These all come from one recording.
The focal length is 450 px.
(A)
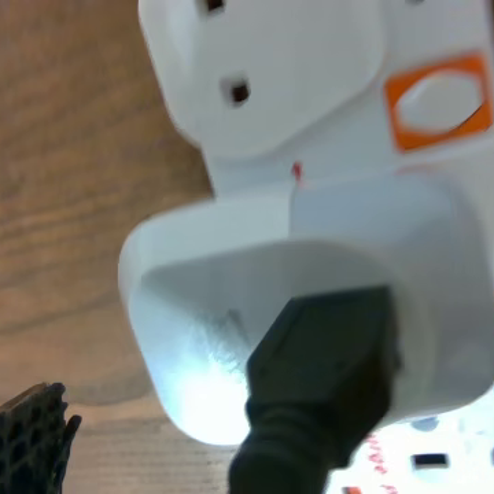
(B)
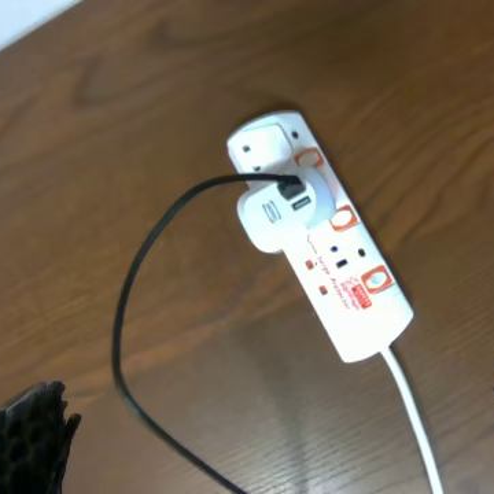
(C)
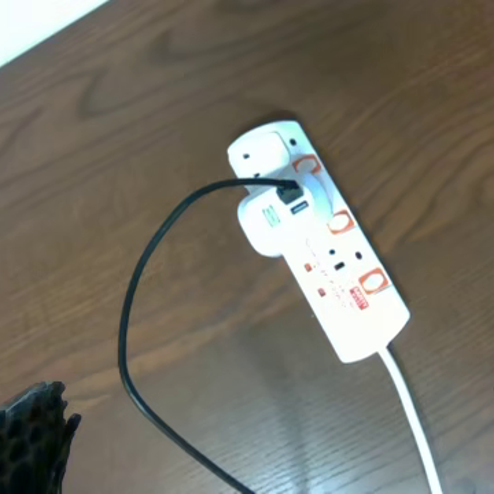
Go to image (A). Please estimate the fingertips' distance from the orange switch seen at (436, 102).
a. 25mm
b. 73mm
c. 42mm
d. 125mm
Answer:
b
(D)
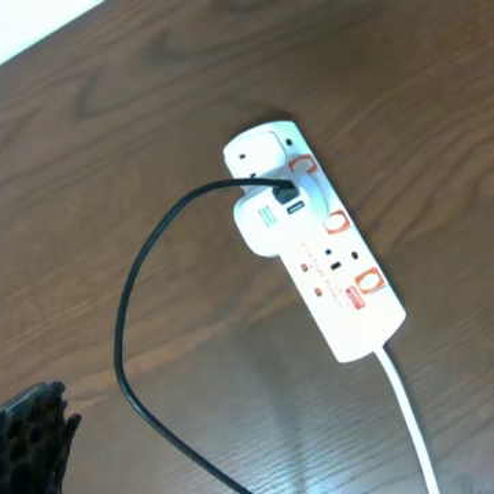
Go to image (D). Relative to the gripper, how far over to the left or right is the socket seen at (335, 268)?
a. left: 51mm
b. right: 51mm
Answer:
b
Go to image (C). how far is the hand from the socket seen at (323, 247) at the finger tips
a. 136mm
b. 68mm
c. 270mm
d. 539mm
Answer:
c
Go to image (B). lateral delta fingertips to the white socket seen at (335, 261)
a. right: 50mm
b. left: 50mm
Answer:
a
